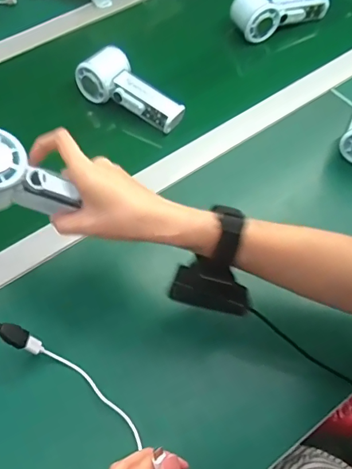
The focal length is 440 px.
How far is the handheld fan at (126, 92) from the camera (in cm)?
59.5
